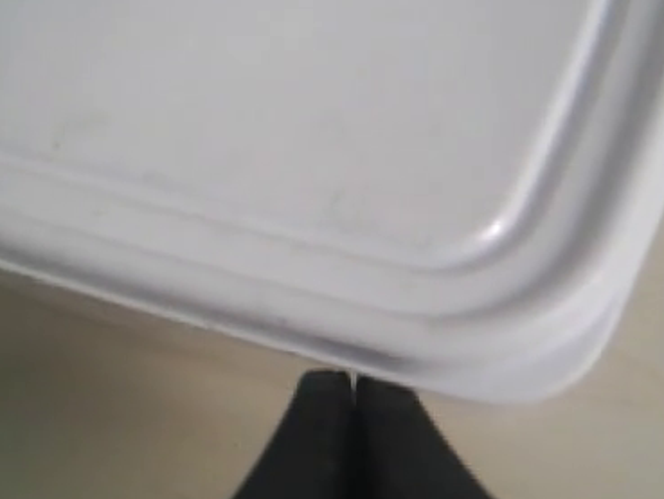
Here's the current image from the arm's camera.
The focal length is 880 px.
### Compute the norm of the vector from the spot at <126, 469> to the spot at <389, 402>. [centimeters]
around 9 cm

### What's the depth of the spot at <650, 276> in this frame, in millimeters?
around 176 mm

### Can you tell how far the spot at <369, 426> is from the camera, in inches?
around 4 in

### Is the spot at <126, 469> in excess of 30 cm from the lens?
no

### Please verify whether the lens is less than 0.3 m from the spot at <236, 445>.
yes

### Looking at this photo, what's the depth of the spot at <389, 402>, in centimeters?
around 11 cm

